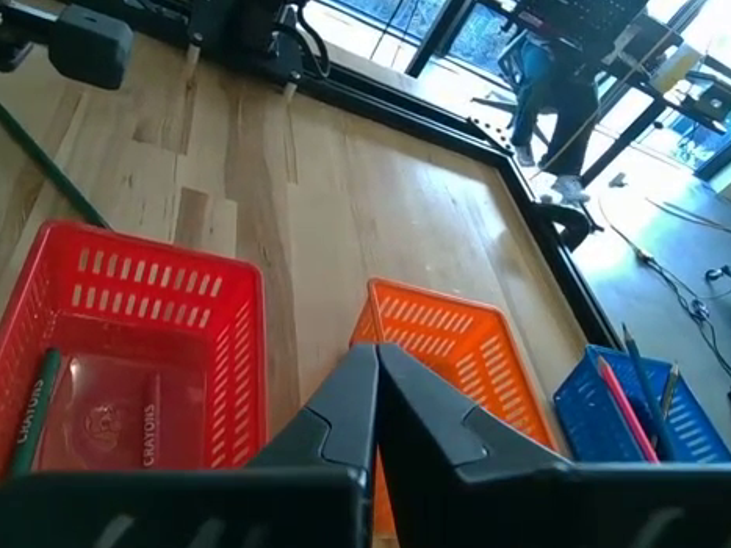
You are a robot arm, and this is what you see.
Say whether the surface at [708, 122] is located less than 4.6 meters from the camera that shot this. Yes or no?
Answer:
yes
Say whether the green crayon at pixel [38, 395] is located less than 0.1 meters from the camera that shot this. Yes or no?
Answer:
no
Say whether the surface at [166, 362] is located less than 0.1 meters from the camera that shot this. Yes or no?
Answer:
no
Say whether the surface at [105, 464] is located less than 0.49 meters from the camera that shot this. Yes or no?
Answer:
yes
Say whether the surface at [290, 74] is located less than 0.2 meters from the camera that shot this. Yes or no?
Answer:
no
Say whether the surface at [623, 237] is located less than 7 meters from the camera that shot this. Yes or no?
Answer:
yes
